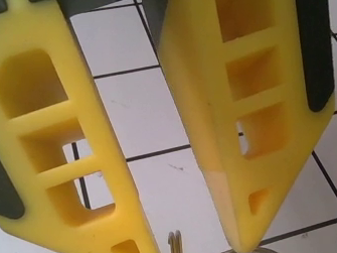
- pixel <117, 30> or pixel <245, 177> nearer camera: Pixel <245, 177>.
- camera range to pixel <191, 166>: 13.2 inches.
- pixel <90, 2> camera depth: 4.5 inches.
